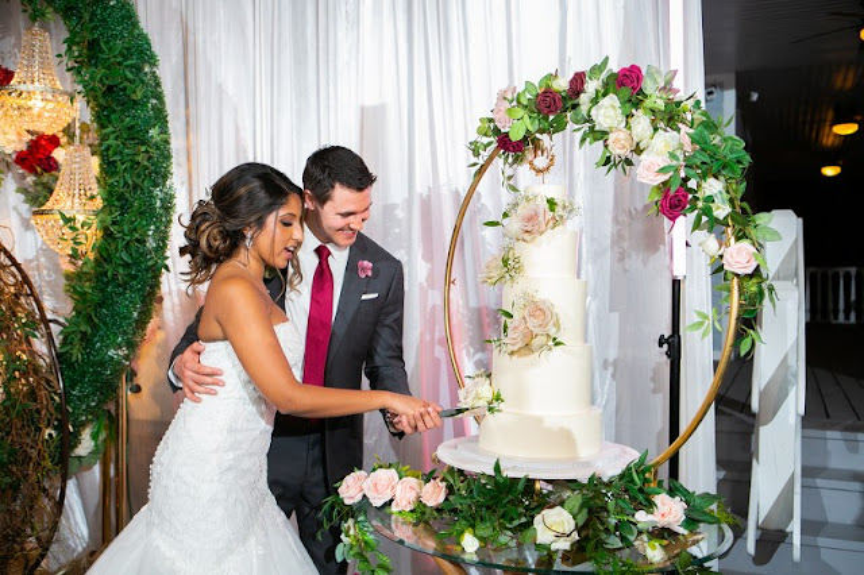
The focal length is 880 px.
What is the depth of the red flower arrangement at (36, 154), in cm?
456.6
